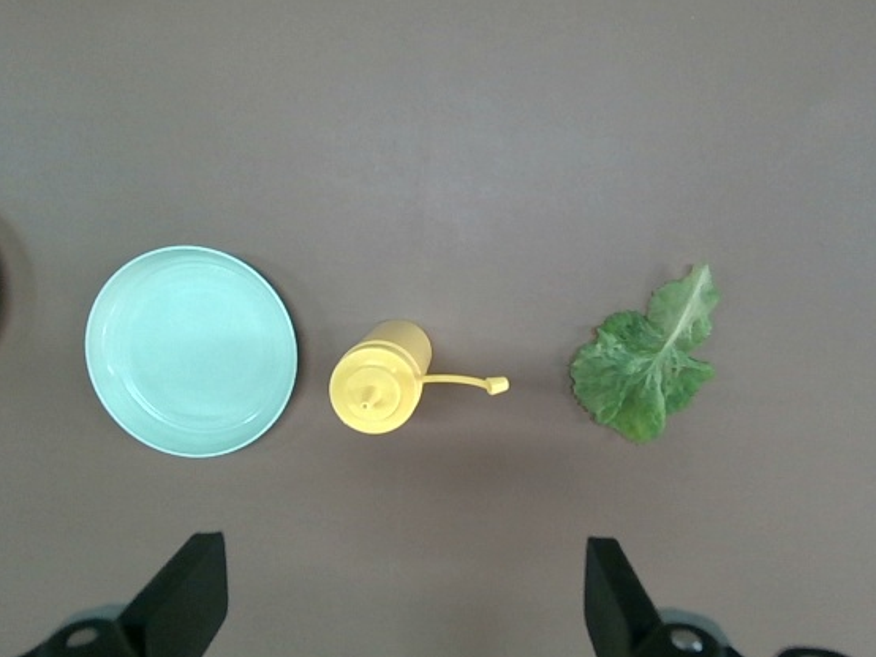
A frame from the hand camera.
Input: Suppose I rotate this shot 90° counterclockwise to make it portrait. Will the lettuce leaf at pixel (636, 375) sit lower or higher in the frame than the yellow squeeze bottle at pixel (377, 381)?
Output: higher
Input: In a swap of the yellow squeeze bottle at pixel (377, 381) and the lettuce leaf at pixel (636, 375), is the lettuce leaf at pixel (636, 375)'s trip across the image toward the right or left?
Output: left
